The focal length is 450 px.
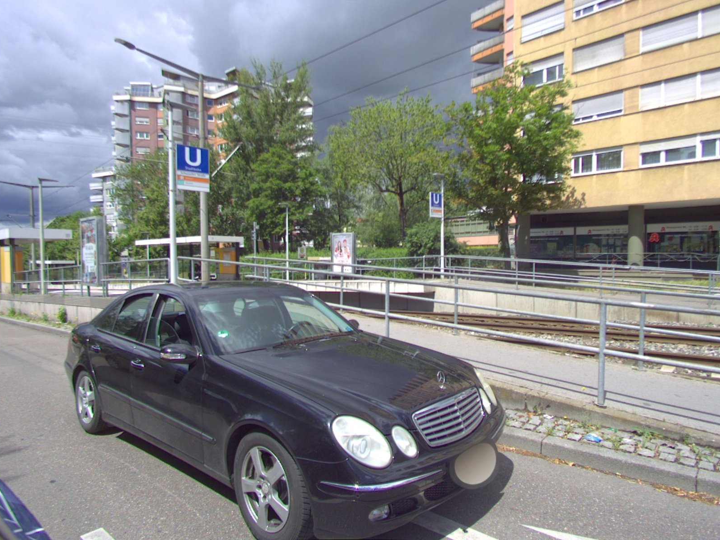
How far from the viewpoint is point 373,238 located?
1857 inches

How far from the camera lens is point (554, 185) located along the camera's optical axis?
25.5 meters

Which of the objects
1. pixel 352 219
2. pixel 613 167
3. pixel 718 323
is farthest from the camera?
pixel 352 219

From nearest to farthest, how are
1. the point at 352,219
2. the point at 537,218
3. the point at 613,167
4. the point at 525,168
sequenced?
the point at 525,168 → the point at 613,167 → the point at 537,218 → the point at 352,219

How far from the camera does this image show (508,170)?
2408 cm

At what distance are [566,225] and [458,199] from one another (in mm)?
8137

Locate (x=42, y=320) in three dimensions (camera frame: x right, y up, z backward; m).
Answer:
(-10.75, -1.66, -15.07)

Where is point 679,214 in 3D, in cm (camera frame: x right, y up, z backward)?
(1753, 298, -2487)

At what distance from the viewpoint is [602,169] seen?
24.2 meters

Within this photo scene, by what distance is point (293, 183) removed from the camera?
49.7m

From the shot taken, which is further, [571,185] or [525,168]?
[571,185]

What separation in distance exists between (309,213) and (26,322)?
116ft

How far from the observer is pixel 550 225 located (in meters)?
28.9

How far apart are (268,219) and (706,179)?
3733cm

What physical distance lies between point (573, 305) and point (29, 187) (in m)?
44.1

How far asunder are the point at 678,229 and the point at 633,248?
11.2ft

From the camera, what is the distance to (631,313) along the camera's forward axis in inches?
473

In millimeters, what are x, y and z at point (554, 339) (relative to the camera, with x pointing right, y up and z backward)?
(3906, -1365, -9094)

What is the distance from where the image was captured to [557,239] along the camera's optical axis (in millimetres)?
28788

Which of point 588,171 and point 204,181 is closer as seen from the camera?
point 204,181

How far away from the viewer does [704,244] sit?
2408cm

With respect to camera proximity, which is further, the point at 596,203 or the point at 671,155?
the point at 596,203

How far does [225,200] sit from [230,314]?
49632mm
